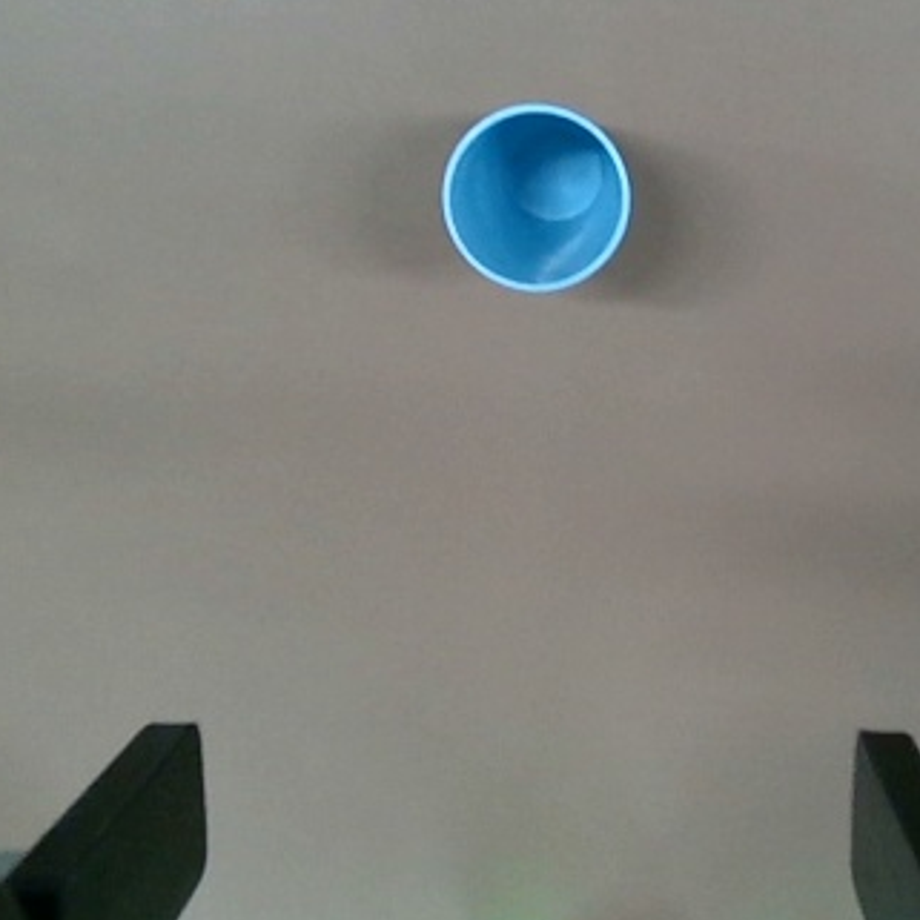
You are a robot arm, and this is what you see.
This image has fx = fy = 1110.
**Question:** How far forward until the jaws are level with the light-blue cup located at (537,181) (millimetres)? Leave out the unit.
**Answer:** 414

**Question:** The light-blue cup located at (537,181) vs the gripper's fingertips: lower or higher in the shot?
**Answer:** higher

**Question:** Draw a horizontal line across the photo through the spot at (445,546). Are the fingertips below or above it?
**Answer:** below

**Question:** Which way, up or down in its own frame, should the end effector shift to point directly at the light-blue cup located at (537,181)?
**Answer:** up

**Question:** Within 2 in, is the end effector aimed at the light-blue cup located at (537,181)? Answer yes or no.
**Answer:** no

